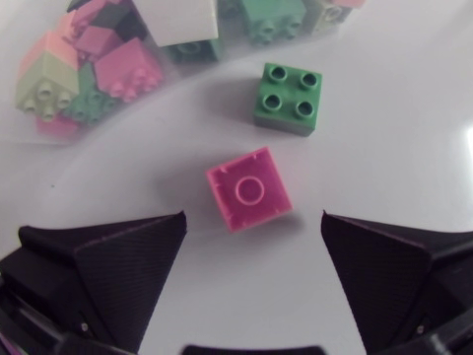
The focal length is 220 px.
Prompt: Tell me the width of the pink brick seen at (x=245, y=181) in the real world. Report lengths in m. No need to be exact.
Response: 0.03 m, roughly.

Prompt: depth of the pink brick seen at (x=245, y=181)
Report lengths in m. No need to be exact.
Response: Roughly 0.10 m from the viewpoint.

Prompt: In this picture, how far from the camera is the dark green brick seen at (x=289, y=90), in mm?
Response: Roughly 107 mm.

